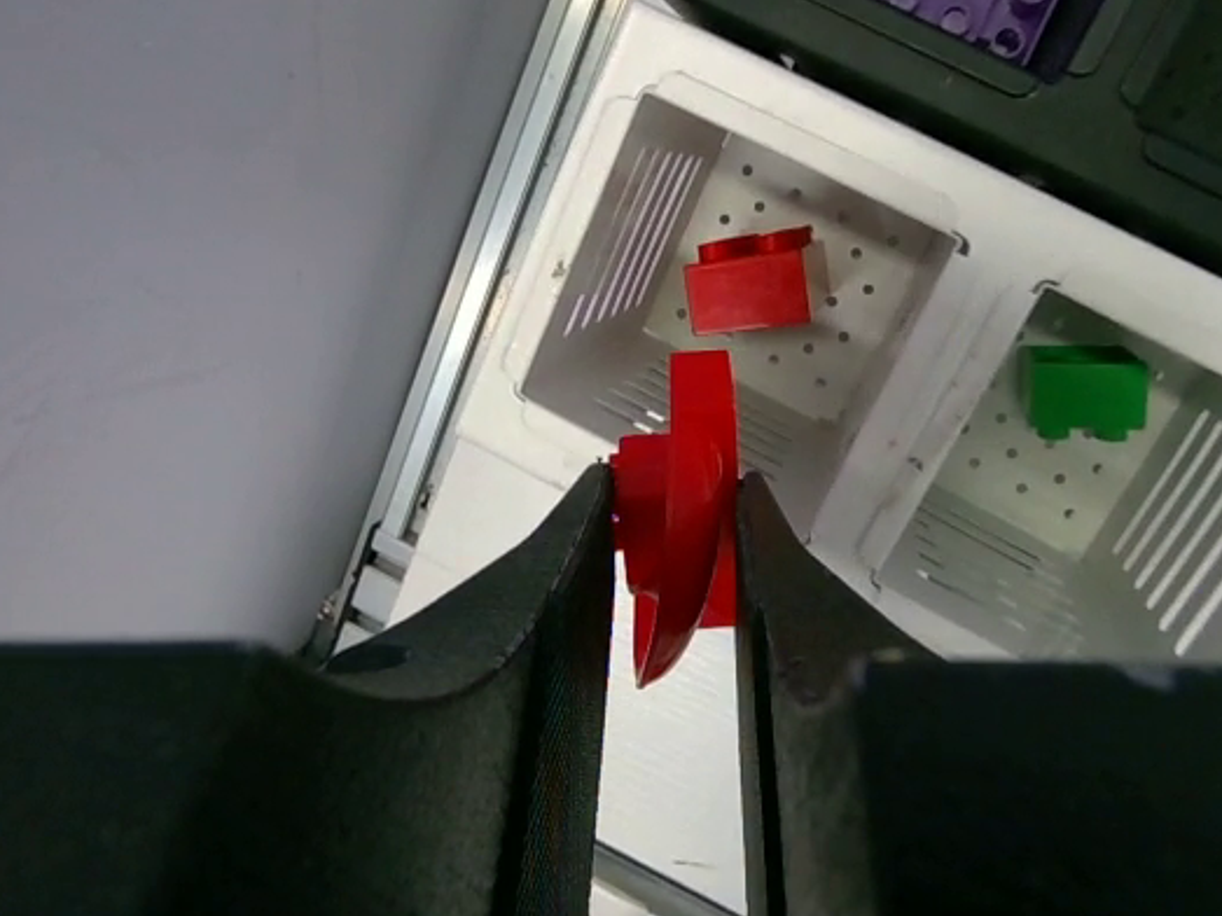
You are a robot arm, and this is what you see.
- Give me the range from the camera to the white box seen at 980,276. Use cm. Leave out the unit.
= 18.8
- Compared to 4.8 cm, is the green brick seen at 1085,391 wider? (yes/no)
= no
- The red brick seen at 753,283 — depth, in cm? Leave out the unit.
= 24.0
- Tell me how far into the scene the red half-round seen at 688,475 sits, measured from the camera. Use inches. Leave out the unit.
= 5.2
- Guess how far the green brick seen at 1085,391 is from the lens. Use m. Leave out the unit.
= 0.258
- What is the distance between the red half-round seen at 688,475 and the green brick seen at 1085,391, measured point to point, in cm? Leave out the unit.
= 16.7
